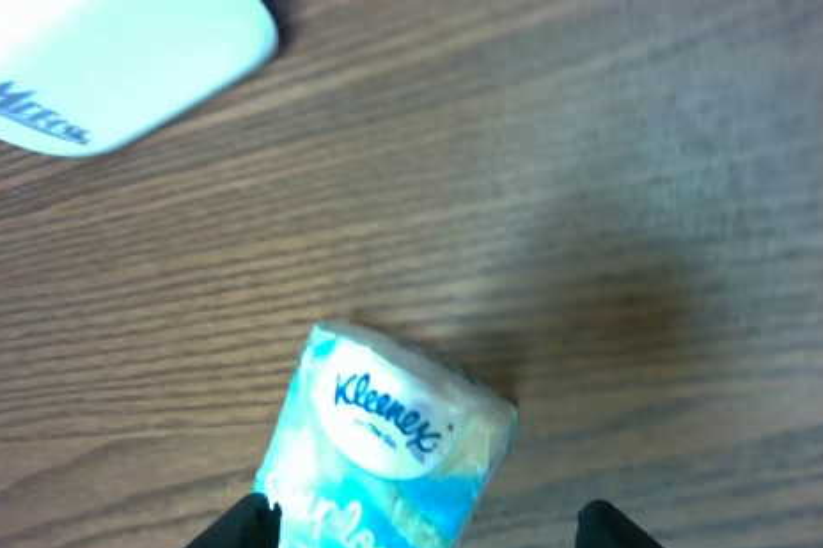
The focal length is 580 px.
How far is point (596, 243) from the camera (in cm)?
14.0
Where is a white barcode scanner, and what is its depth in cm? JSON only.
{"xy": [61, 73], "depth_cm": 14.4}
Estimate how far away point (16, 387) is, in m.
0.20
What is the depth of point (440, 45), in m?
0.15
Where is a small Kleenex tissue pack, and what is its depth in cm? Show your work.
Location: (391, 440)
Edges: (268, 450), (454, 543)
Apparent size = sqrt((454 - 268)**2 + (543 - 450)**2) = 208 px
Actual size ~ 5.0 cm
Distance from the camera = focal length * actual size / apparent size = 580 * 5.0 / 208 = 13.9 cm
